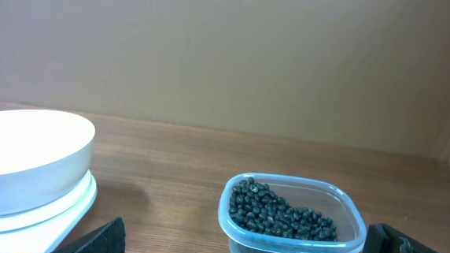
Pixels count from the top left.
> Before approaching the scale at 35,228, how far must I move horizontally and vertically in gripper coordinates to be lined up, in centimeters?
Left 23.1 centimeters, down 12.8 centimeters
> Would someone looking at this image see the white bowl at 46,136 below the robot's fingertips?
No
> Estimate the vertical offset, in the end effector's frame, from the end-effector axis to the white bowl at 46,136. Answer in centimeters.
Down 7.0 centimeters
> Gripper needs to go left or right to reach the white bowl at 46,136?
Left
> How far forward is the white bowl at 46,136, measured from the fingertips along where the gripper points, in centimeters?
25.3 centimeters
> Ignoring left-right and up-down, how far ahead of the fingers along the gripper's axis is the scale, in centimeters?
13.6 centimeters
